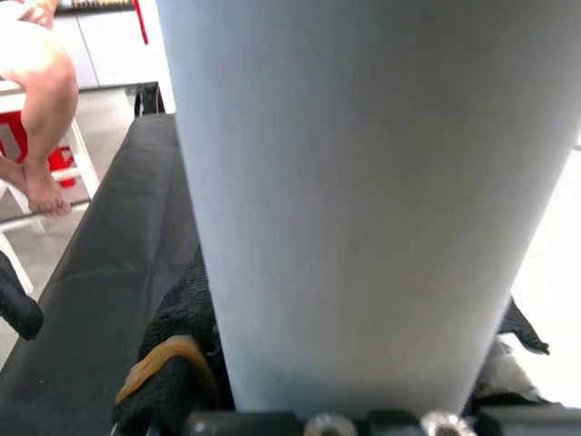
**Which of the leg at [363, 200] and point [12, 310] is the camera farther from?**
point [12, 310]

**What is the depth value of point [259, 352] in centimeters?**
6.5

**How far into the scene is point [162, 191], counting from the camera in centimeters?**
36.6

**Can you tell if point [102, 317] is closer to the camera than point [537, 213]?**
Nope

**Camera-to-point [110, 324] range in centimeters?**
21.9

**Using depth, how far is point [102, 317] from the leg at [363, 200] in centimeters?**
22.7

